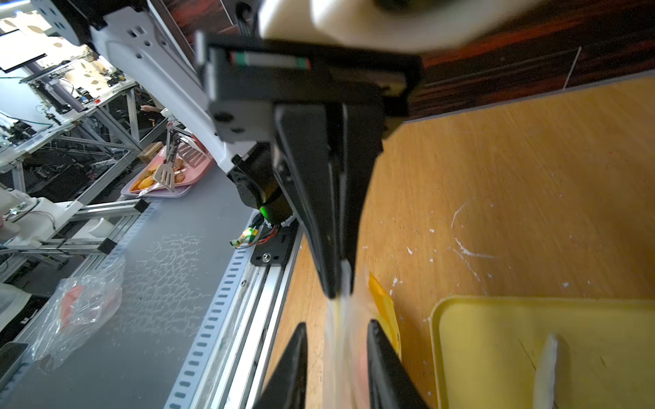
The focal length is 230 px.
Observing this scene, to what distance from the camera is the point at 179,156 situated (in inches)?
28.55

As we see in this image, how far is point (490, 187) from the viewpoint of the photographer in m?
0.355

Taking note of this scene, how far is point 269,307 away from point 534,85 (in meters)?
0.681

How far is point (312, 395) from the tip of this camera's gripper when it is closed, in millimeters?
222

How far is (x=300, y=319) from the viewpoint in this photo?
31.6 cm

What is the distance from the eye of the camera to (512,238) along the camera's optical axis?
0.975 ft

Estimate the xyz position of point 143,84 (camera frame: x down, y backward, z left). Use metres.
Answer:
(-0.122, -0.253, 0.208)

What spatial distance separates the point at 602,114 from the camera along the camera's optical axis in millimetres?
378

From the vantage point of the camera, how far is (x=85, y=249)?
1.906 ft

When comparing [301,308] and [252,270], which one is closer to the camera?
[301,308]

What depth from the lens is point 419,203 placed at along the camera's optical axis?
1.240 ft

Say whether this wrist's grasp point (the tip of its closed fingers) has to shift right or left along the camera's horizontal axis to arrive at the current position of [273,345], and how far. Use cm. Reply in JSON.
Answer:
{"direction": "left", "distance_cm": 7.8}

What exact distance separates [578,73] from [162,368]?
904mm

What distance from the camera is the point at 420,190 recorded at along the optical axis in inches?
15.54

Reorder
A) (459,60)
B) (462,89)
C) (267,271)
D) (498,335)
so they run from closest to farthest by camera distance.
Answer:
(498,335) → (267,271) → (459,60) → (462,89)

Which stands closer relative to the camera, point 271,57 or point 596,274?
point 271,57

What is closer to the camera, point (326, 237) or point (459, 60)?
point (326, 237)

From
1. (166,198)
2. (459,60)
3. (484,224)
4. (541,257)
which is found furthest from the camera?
(166,198)

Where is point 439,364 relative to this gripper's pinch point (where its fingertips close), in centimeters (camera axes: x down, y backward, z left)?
(10.6, -14.2, -11.1)

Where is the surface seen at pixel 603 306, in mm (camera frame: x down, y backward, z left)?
(97, -227, -270)

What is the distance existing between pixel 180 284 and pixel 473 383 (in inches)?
18.23

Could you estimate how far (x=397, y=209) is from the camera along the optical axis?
15.04 inches

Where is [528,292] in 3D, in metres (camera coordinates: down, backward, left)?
(0.094, -0.255, -0.219)

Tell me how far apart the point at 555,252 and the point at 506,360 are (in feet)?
0.454

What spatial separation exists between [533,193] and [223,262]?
1.683 feet

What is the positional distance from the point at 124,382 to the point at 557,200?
0.657 meters

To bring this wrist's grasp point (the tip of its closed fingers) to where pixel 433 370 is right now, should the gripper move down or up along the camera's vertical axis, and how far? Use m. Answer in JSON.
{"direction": "down", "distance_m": 0.112}
